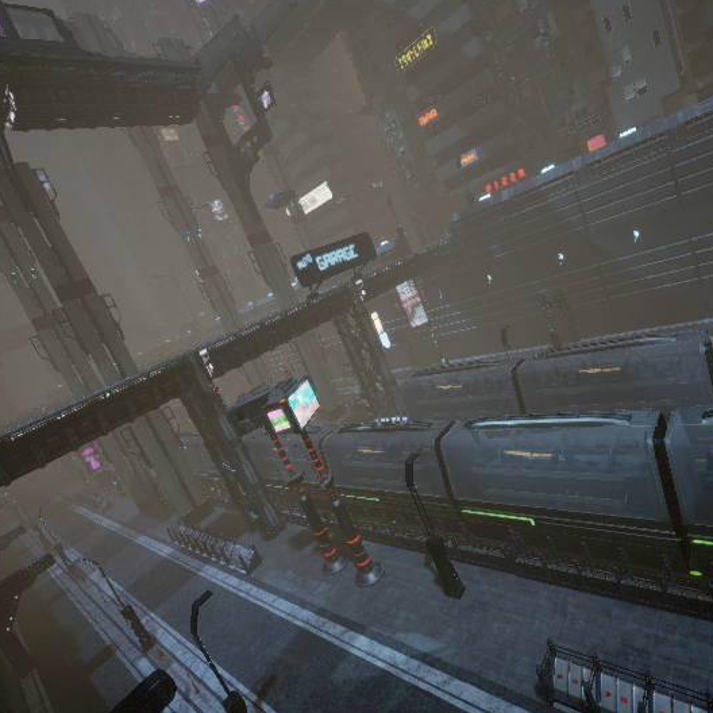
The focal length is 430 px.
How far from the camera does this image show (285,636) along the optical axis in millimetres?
18288

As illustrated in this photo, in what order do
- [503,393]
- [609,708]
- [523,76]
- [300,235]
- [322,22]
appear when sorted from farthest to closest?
[300,235]
[322,22]
[523,76]
[503,393]
[609,708]

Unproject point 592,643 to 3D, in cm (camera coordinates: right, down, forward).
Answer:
(705, 855, 1267)

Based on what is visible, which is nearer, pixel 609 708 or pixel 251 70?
pixel 609 708

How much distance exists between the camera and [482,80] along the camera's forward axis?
41769mm

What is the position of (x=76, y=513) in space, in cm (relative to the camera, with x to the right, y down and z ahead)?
(-3098, 1745, 4955)

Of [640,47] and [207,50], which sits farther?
[640,47]

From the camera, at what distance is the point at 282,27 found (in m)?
40.7

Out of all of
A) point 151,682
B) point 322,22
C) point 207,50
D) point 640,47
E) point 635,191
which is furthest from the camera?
point 322,22

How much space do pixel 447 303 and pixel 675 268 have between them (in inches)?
762

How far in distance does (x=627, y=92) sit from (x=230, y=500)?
48266 mm

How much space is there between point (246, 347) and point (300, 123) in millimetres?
49234

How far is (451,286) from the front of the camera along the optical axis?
4266 cm

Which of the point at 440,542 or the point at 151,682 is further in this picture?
the point at 440,542

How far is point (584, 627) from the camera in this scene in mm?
13220

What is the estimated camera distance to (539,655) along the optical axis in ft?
42.7

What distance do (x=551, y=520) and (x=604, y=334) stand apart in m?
24.8

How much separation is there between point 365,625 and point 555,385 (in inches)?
550

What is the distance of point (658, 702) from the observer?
33.2ft

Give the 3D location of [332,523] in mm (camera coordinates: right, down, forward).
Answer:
(-1233, 9101, 23774)

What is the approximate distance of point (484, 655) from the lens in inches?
542

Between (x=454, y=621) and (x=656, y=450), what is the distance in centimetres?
909

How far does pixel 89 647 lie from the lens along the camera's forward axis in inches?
930
